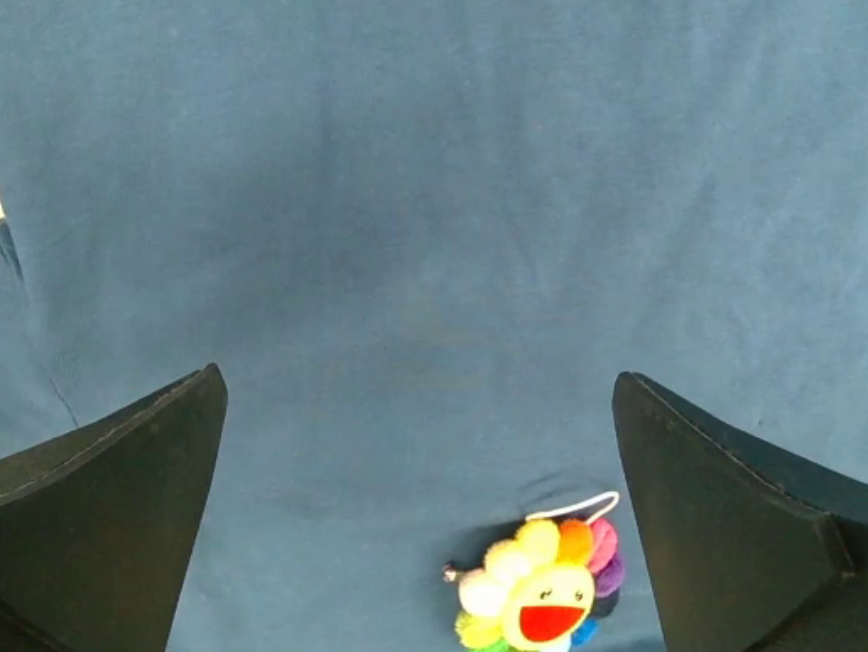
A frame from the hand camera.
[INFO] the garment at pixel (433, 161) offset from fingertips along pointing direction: 0.080 metres
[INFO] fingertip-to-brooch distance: 0.132 metres
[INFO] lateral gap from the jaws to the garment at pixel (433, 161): right 0.002 metres
